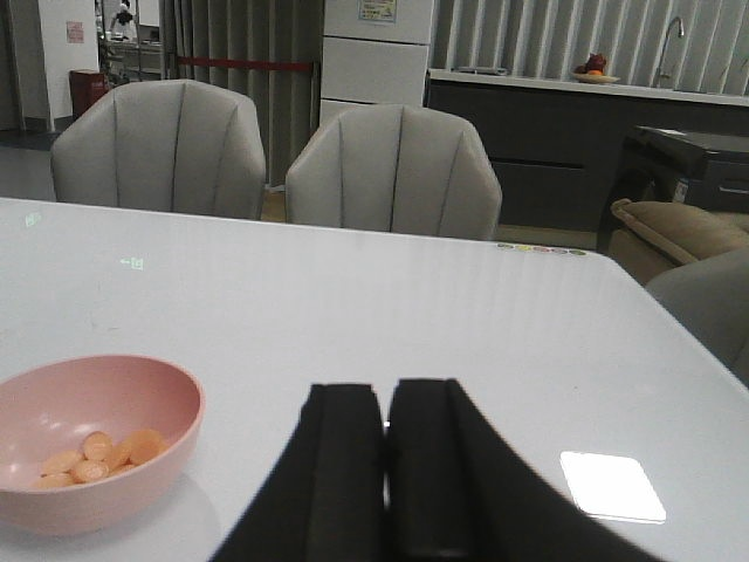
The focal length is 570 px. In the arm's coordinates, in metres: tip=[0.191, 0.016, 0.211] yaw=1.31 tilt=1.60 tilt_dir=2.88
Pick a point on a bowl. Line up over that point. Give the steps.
Bowl: at (118, 395)
Spot straight below the gripper: (386, 425)
Offset right in the image ≈ -0.170 m
Offset up in the image ≈ 0.237 m
Image right, in the arm's axes = (cos(yaw), sin(yaw)) = (cos(1.31), sin(1.31)) = (0.258, 0.966)
Image up, in the arm's axes = (-sin(yaw), cos(yaw)) = (-0.966, 0.258)
Move = offset right * image right + offset up * image up = -0.170 * (0.258, 0.966) + 0.237 * (-0.966, 0.258) = (-0.273, -0.103) m
Target = tip + move = (0.191, 0.016) + (-0.273, -0.103) = (-0.082, -0.087) m
Length of the move = sqrt((-0.273)^2 + (-0.103)^2) = 0.292 m
Lined up before moving (within 0.02 m)? 0.292 >= 0.02, so no
